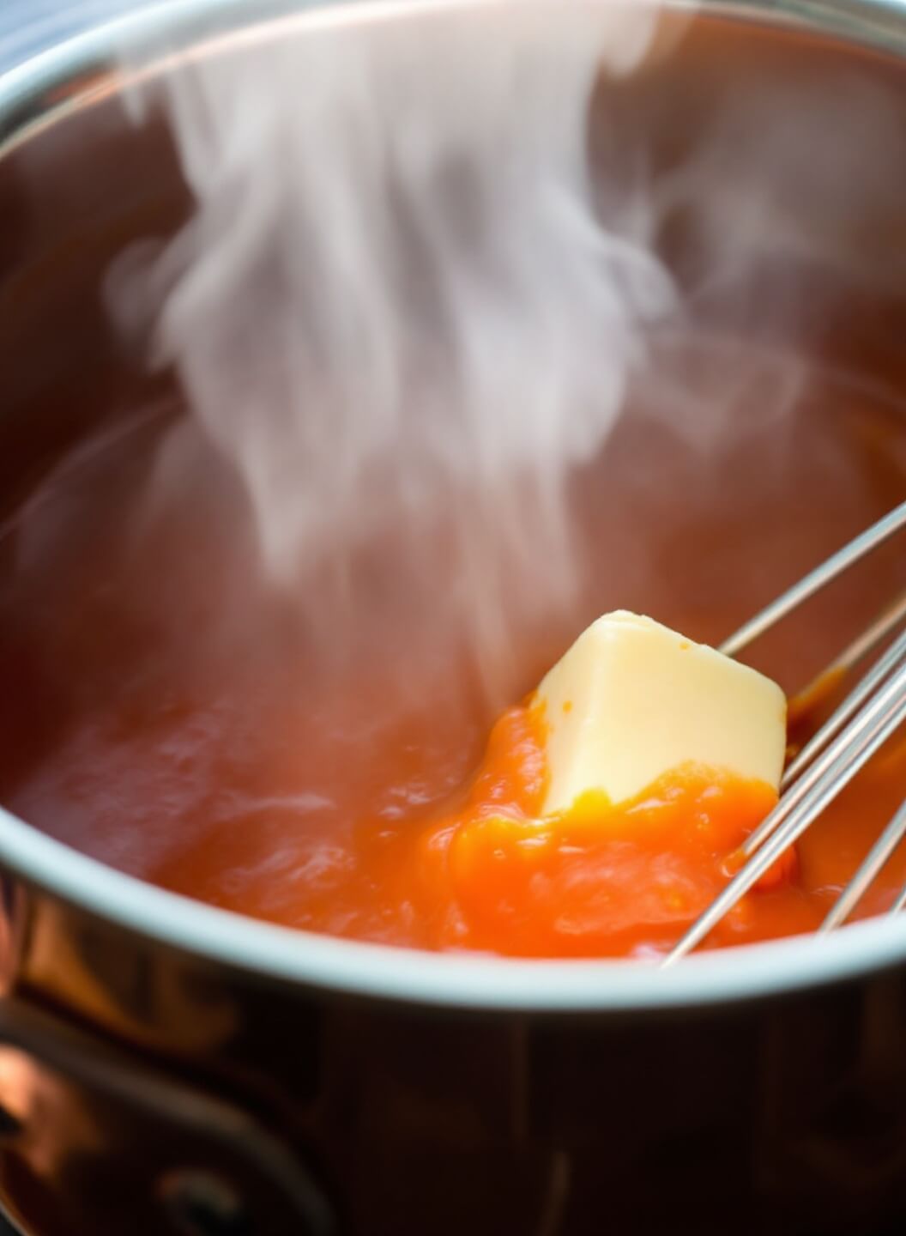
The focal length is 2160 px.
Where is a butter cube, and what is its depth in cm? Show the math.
Position in the image: (654, 712)
Edges: (546, 712), (785, 712)
Size in the image = 785 − 546 = 239 px
Real size ≈ 3.8 cm
Distance = focal length × real size / size in the image = 2160 × 3.8 / 239 = 34.3 cm
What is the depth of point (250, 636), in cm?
39.0
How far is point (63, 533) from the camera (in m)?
0.417
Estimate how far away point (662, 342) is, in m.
0.451
